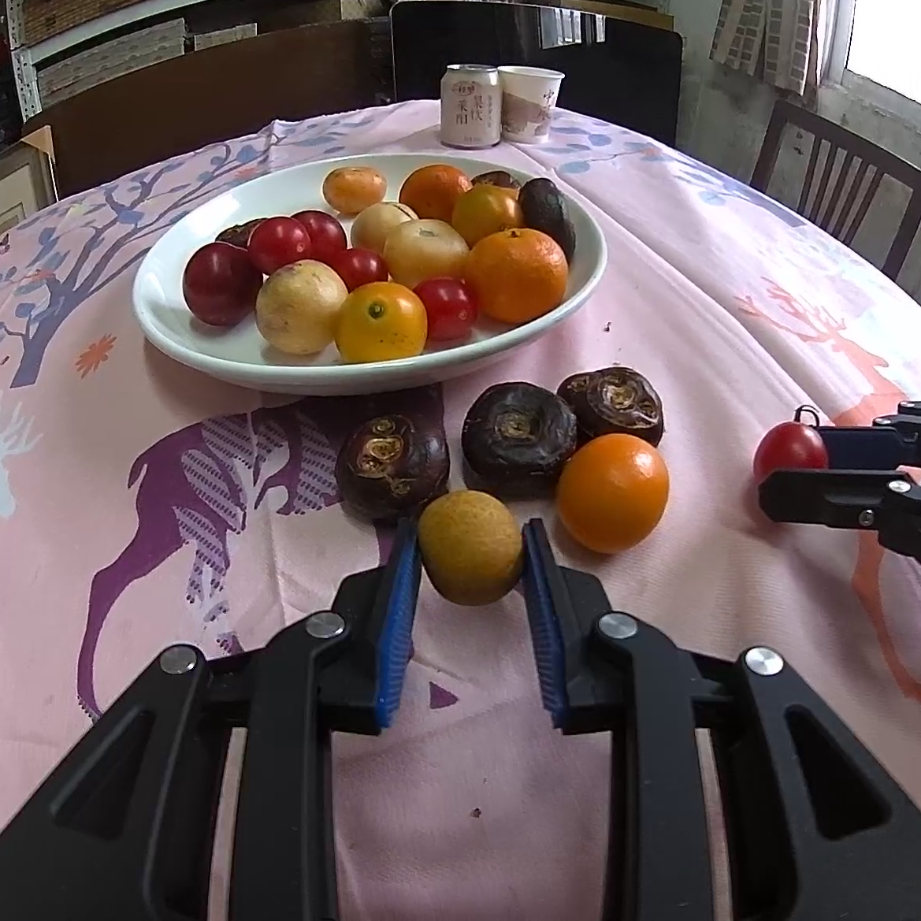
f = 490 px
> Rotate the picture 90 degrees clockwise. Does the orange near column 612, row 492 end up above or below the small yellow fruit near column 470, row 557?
below
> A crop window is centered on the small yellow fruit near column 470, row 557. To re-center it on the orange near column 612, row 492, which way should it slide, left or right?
right
